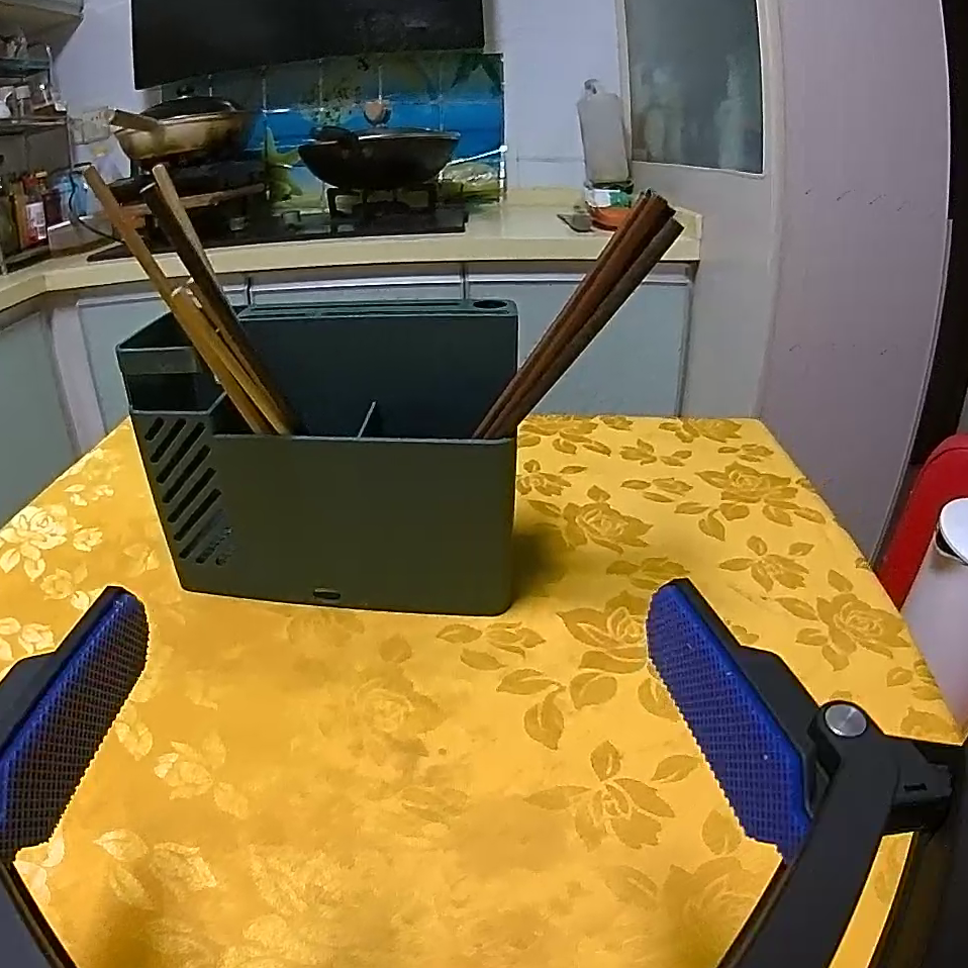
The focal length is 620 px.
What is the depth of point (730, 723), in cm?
7.6
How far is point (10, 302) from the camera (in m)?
0.95
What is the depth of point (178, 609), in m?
0.35
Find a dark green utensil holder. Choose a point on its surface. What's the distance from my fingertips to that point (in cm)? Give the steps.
Where the fingertips would meet: pixel (402, 591), depth ≈ 12.9 cm
Dark green utensil holder: pixel (382, 506), depth ≈ 31.6 cm
Forward = object depth − fingertip depth = 31.6 − 12.9 = 18.7 cm
Right of the fingertips ≈ -0.8 cm
Down from the fingertips ≈ 0.8 cm
Total distance = √(forward² + right² + down²) = √(18.7² + (-0.8)² + 0.8²) = 18.7 cm
